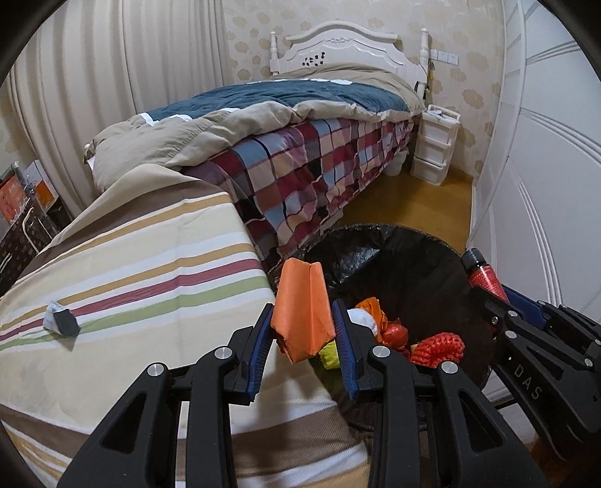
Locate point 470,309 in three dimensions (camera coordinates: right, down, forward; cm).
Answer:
(22.0, 7.4, 23.4)

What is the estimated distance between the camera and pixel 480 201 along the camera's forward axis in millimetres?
1174

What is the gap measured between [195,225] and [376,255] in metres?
0.238

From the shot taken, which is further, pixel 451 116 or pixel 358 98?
pixel 451 116

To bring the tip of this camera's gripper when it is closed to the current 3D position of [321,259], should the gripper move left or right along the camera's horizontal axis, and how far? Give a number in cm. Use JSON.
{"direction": "right", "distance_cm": 2.6}

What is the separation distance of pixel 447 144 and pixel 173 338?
5.776 feet

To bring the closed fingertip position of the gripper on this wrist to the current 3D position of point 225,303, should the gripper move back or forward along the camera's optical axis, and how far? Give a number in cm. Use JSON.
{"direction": "forward", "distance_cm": 2.1}

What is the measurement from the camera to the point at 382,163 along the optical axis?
1047 millimetres

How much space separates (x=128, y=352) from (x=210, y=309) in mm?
76

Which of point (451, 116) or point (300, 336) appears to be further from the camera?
point (451, 116)

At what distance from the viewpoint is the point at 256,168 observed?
1.478 feet

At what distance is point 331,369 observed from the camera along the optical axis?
255mm

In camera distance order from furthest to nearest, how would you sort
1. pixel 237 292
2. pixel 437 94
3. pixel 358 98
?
pixel 437 94, pixel 358 98, pixel 237 292

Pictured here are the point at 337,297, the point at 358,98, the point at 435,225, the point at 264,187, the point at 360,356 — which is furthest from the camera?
the point at 435,225

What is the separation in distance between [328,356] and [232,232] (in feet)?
0.591

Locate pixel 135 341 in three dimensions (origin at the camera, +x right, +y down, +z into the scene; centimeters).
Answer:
(-12.2, 6.5, 12.7)

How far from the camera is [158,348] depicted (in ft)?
0.409

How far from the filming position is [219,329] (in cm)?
13.7

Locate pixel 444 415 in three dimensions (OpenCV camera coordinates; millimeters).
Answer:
(42, 48, 45)

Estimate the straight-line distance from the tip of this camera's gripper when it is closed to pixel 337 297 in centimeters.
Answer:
18.4

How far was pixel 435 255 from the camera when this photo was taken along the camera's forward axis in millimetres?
290

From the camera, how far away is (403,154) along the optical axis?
55.11 inches

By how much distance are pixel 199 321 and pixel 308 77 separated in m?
1.919

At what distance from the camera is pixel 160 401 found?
0.161 ft

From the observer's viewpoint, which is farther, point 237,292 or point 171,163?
point 171,163

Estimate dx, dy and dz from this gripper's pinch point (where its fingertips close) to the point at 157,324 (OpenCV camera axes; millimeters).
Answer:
(-105, 18, 8)

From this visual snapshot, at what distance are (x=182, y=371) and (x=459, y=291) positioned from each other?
0.319m
